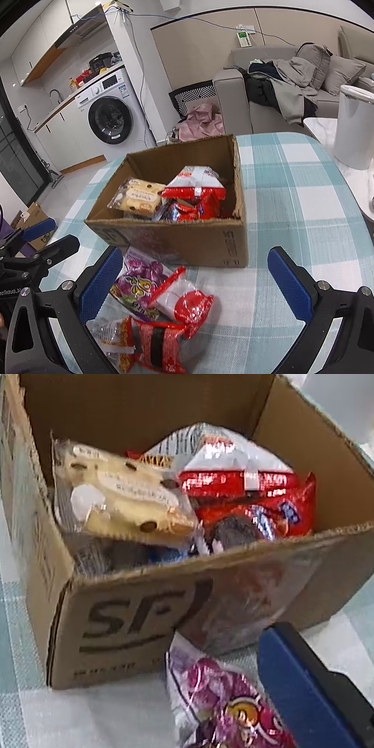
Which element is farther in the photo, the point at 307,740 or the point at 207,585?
the point at 207,585

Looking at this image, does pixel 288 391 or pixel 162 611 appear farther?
pixel 288 391

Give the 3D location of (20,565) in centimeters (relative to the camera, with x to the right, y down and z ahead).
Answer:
(-9.3, 0.4, 23.3)

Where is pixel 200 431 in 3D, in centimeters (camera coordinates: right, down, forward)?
(1.0, -7.9, 26.3)

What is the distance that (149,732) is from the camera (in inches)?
8.62

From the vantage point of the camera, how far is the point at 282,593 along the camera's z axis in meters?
0.216

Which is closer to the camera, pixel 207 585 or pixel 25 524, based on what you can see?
pixel 207 585

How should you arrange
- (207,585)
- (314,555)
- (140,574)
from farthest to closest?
1. (314,555)
2. (207,585)
3. (140,574)

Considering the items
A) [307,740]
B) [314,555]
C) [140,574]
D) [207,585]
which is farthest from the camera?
[314,555]

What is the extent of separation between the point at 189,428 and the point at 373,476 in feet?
0.403

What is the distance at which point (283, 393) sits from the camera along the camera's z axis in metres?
0.296

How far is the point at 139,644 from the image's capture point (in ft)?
0.657

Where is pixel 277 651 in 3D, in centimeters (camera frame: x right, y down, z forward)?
(2.4, 2.3, 11.0)

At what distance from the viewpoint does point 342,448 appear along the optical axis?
0.262 metres

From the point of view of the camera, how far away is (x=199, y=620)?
20.2 centimetres

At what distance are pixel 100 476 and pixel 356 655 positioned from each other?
0.695 ft

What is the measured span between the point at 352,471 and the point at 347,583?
2.67 inches

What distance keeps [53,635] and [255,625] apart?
113mm

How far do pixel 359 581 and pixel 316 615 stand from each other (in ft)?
0.115

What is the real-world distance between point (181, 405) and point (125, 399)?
0.042 metres

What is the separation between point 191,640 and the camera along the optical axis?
21.9 centimetres

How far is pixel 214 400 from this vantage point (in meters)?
0.294

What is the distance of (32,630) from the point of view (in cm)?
23.6
